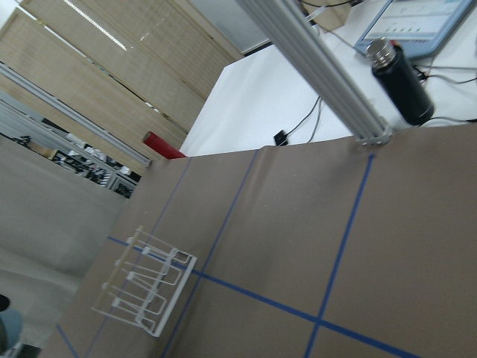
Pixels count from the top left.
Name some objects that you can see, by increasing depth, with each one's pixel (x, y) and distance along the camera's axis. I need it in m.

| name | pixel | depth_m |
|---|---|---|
| black thermos bottle | [390, 66] | 0.644 |
| black power plug | [280, 139] | 1.159 |
| white dish rack | [129, 289] | 1.167 |
| red cylinder | [151, 139] | 1.512 |
| bamboo blind | [32, 51] | 1.718 |
| bamboo blind | [172, 64] | 2.250 |

